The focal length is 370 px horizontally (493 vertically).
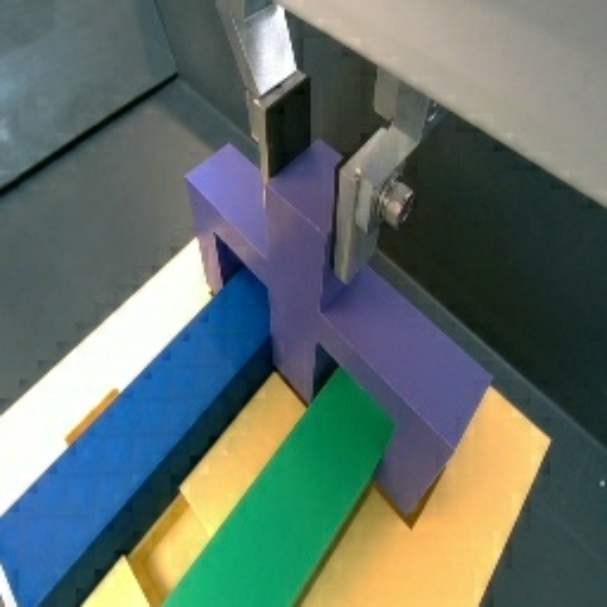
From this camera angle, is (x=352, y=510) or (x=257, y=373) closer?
(x=352, y=510)

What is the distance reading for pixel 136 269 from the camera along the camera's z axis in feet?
1.056

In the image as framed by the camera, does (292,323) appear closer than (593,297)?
Yes

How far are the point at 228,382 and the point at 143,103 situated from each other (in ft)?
1.148

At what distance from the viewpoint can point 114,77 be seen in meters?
0.413

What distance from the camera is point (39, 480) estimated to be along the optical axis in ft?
0.544

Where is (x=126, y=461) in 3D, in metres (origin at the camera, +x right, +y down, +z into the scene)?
(-0.078, 0.055, 0.169)

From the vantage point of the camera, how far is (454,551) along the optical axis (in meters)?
0.175

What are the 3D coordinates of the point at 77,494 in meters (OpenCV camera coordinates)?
(-0.098, 0.064, 0.163)

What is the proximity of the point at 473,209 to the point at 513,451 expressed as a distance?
4.78 inches

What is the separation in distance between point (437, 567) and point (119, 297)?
0.272m

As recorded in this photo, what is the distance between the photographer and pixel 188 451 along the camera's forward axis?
185 mm

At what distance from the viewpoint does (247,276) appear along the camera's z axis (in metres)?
0.214

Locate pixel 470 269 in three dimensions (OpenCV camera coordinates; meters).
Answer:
(0.128, -0.019, 0.270)

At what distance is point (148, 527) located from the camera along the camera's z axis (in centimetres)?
18.8

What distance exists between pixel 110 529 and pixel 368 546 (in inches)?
4.65

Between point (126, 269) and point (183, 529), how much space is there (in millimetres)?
187

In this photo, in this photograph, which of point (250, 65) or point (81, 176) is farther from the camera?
point (81, 176)

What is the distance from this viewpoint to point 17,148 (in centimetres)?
37.0

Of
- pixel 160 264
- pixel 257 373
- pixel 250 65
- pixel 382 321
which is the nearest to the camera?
pixel 250 65

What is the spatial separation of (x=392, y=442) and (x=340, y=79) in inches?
8.25

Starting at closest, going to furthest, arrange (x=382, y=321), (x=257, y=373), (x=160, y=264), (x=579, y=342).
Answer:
(x=382, y=321)
(x=257, y=373)
(x=579, y=342)
(x=160, y=264)

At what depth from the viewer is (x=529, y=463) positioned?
19.2 cm
